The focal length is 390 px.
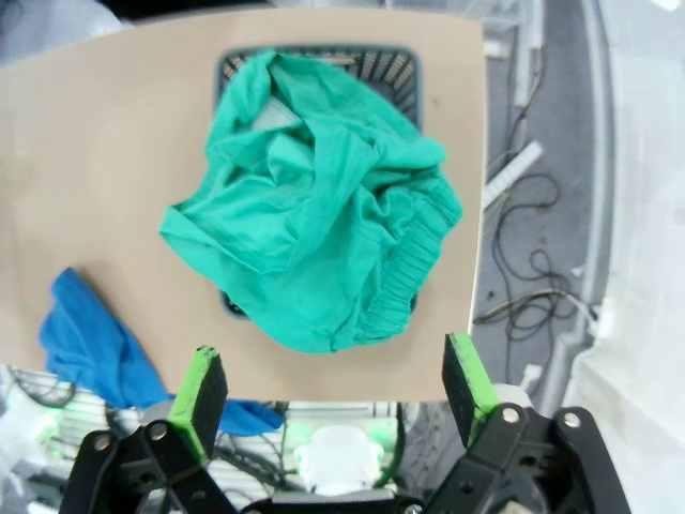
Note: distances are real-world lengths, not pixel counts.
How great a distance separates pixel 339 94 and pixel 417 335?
35.9 centimetres

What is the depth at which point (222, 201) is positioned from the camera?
34.9cm

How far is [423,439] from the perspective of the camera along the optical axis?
1554mm

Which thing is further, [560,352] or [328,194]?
[560,352]

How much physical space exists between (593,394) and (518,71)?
1.354m

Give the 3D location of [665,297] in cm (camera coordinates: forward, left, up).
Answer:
(105.1, -115.8, -10.8)

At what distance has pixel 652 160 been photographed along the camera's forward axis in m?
1.101

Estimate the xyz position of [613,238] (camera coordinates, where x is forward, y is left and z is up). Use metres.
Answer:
(1.377, -1.154, 0.122)

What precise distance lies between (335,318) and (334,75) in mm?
258

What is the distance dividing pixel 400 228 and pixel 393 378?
1.075 ft

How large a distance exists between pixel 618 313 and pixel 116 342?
5.548 feet

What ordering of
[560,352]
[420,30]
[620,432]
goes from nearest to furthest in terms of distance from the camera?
1. [420,30]
2. [620,432]
3. [560,352]

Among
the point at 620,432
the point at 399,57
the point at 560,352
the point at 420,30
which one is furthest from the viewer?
the point at 560,352

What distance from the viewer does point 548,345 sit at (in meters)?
1.565

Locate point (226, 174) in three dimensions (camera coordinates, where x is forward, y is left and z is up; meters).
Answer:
(0.361, 0.113, 0.090)

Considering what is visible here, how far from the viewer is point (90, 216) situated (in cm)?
51.9

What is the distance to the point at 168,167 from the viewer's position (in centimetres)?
50.8

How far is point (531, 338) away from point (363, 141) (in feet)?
5.131

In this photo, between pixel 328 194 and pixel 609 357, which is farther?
pixel 609 357

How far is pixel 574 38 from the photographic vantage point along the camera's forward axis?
4.171 feet

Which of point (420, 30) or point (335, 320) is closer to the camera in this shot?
point (335, 320)

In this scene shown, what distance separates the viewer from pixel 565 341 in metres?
1.559

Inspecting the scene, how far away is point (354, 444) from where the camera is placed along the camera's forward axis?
69.9cm
